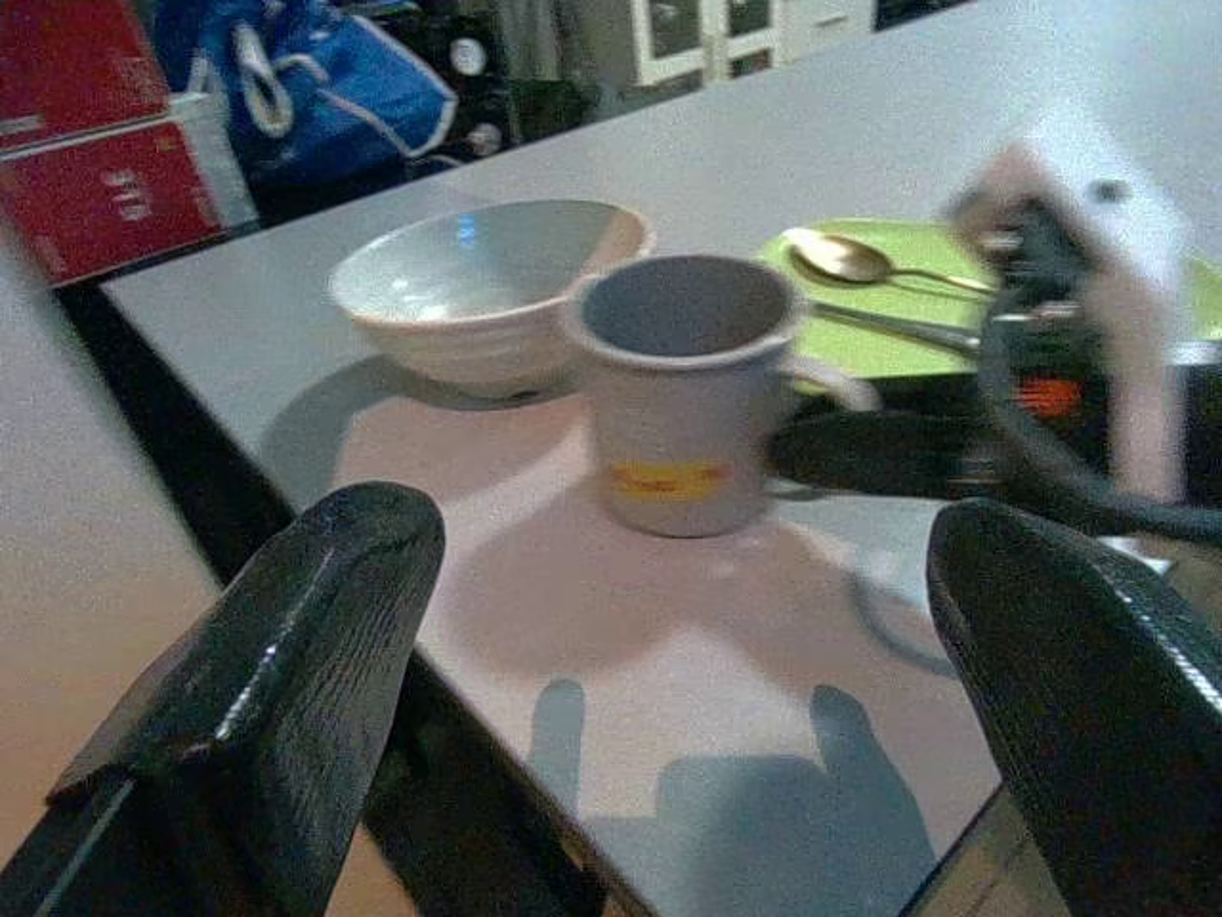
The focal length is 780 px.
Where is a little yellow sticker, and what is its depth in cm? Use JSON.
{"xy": [690, 482], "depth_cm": 25.8}
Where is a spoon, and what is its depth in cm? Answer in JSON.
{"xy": [833, 256], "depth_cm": 43.9}
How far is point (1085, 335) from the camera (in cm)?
17.5
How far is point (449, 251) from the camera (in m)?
0.41
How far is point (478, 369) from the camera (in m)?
0.33
